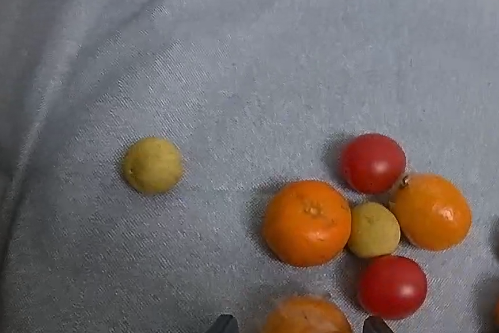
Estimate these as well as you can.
If you listed the objects in the order a Hebrew reader scans a line, which comes last, the small yellow-green fruit @ <152, 167> or the orange fruit @ <306, 219>?
Answer: the small yellow-green fruit
Would a leftward swipe starting at the orange fruit @ <306, 219>, as seen by the camera, head toward the small yellow-green fruit @ <152, 167>?
Answer: yes
If the robot must leave behind whichever item appears nearer the bottom of the photo, which of the orange fruit @ <306, 219> or the small yellow-green fruit @ <152, 167> does it take?
Answer: the small yellow-green fruit
